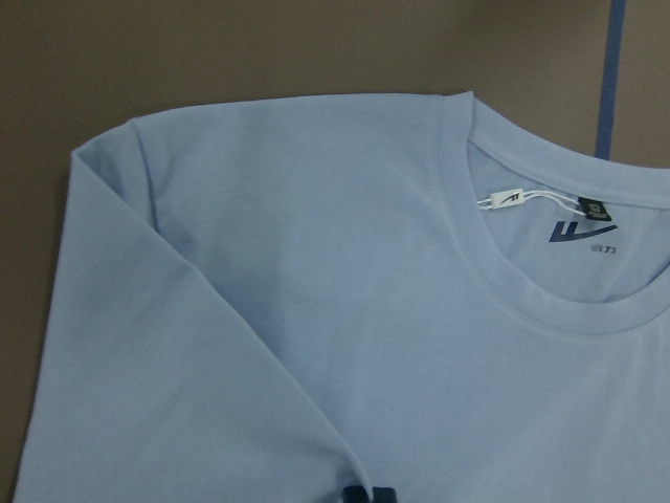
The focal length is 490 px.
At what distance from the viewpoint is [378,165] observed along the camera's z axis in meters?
0.241

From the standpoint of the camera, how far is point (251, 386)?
0.654ft

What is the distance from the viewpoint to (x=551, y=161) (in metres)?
0.266

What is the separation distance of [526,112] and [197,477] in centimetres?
24.1

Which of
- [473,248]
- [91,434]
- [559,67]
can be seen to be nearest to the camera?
[91,434]

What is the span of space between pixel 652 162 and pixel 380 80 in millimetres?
170

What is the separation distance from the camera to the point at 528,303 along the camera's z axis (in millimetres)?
253

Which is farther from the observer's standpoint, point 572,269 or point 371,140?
point 572,269

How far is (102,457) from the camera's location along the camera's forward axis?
195mm

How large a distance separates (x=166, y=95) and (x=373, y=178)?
0.103m

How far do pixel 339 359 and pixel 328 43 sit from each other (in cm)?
15.4

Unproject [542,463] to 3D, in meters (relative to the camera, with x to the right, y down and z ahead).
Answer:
(0.104, 0.105, 0.245)

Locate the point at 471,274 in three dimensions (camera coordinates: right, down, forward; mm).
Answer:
(69, 10, 247)

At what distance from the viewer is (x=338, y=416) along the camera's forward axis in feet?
0.729

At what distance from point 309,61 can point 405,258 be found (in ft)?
0.352

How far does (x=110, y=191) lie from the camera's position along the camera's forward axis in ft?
0.673

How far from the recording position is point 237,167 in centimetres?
22.4

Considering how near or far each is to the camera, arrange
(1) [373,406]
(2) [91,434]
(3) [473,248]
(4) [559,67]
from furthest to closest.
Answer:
(4) [559,67] → (3) [473,248] → (1) [373,406] → (2) [91,434]

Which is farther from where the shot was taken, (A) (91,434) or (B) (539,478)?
(B) (539,478)

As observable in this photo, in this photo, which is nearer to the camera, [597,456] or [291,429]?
[291,429]

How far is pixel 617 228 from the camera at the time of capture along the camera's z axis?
0.889 feet

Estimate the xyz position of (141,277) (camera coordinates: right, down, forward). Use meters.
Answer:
(-0.081, 0.009, 0.203)

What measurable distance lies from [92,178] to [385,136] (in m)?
0.136
